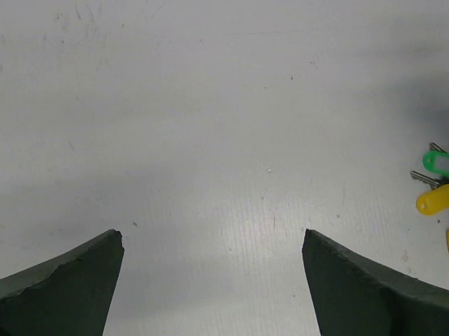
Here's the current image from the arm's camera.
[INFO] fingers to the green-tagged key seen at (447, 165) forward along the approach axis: 0.156 m
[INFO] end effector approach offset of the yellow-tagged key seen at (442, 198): 0.126 m
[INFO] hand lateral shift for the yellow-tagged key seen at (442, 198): right 0.233 m
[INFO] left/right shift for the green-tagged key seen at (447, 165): right 0.242 m
